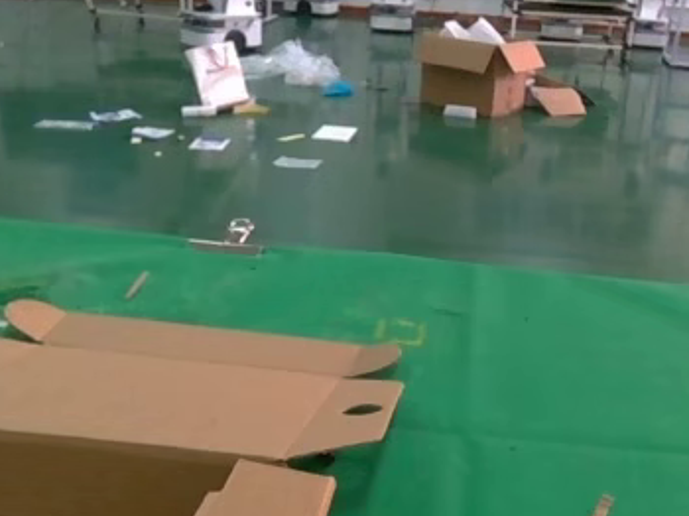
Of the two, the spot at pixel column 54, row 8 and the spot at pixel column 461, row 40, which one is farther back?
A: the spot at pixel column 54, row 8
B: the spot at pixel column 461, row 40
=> A
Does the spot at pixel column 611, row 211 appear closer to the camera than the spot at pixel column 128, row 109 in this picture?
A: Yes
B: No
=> A
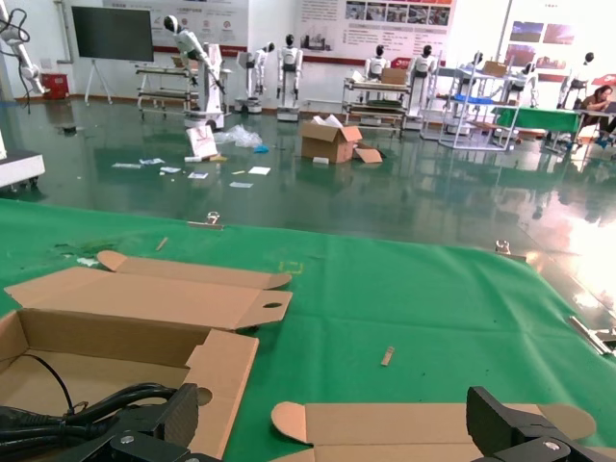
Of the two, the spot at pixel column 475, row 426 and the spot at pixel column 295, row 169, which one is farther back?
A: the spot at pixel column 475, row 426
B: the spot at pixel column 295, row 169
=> B
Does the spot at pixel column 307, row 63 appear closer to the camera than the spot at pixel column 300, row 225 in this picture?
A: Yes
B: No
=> B
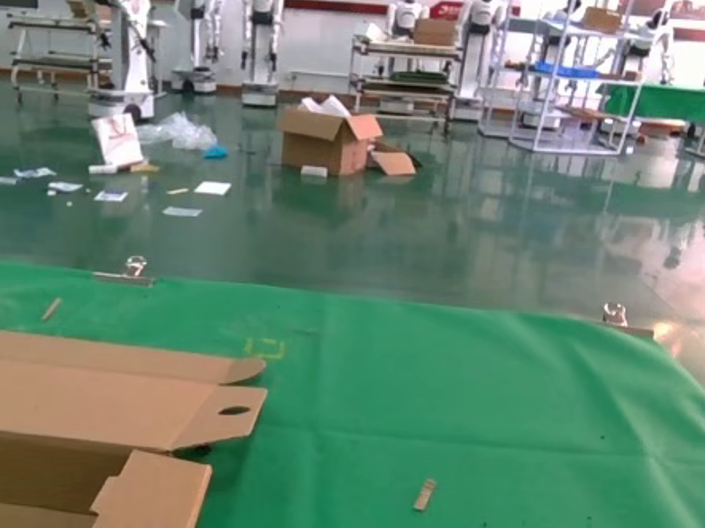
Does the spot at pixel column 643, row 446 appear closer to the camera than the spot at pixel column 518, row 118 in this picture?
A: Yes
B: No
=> A
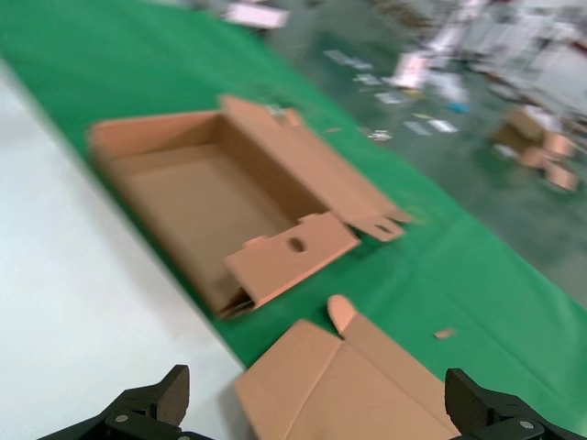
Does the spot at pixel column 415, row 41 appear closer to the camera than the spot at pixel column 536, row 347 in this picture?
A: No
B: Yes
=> A
